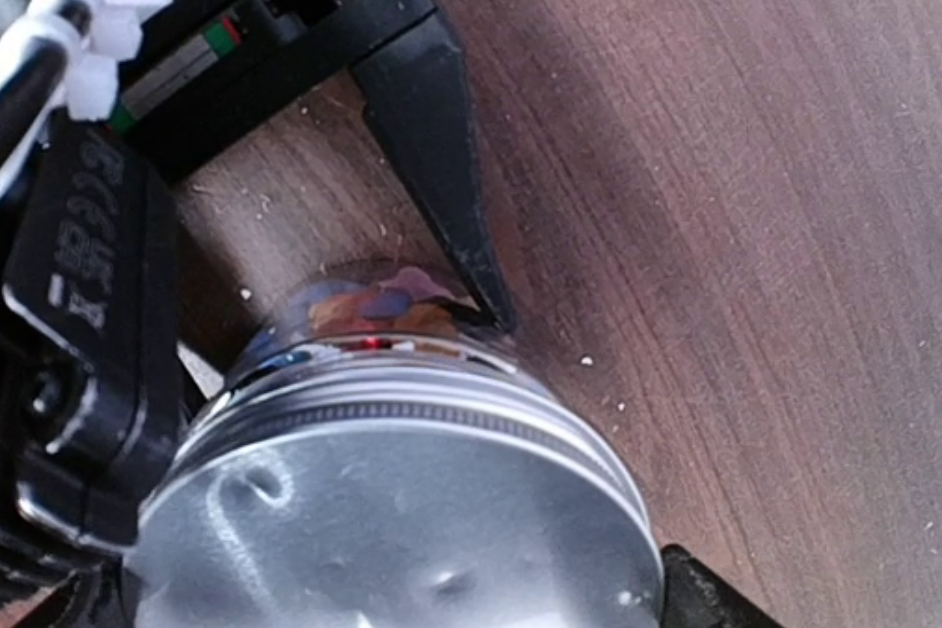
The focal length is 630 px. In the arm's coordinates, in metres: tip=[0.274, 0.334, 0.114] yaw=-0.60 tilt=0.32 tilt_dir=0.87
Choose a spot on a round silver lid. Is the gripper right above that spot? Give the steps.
Round silver lid: pixel (382, 530)
Spot straight below the gripper: (391, 593)
Gap right in the picture ≈ -0.002 m
Gap up in the picture ≈ 0.018 m
Picture right, in the arm's axes = (cos(yaw), sin(yaw)) = (cos(-0.60), sin(-0.60)) = (0.825, -0.565)
Picture up, in the arm's axes = (-sin(yaw), cos(yaw)) = (0.565, 0.825)
Move = gap right × picture right + gap up × picture up = -0.002 × (0.825, -0.565) + 0.018 × (0.565, 0.825) = (0.009, 0.016) m
New position = tip + move = (0.274, 0.334) + (0.009, 0.016) = (0.283, 0.350) m
Length of the move = √(0.009² + 0.016²) = 0.018 m
Lined up (within 0.02 m)? 0.018 < 0.02, so yes
